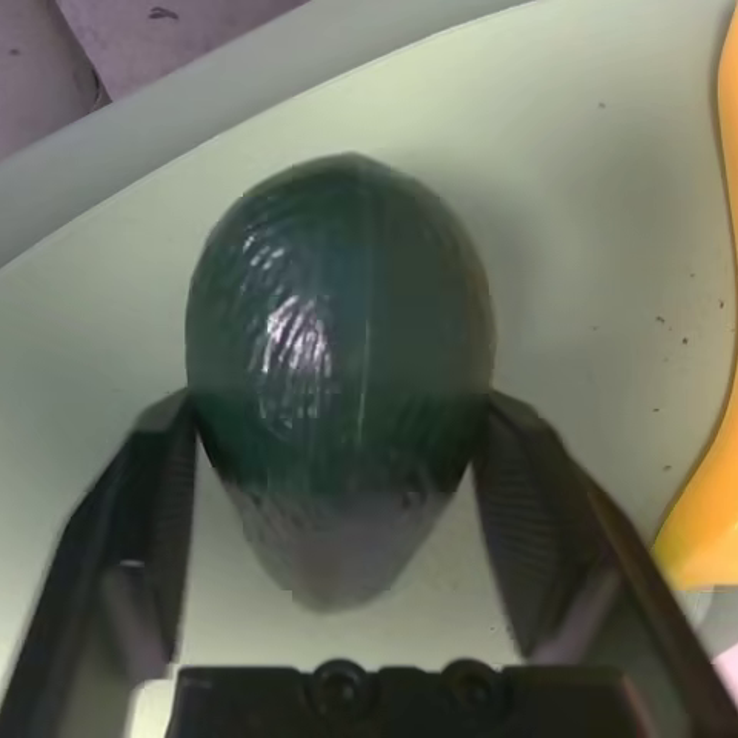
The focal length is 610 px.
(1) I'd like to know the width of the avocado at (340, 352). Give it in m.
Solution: The span of the avocado at (340, 352) from edge to edge is 0.054 m.
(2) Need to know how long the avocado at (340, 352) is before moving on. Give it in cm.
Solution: Lengthwise, the avocado at (340, 352) comes in at around 7.9 cm.
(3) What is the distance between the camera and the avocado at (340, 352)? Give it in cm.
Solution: The range from the camera to the avocado at (340, 352) is 9.4 cm.
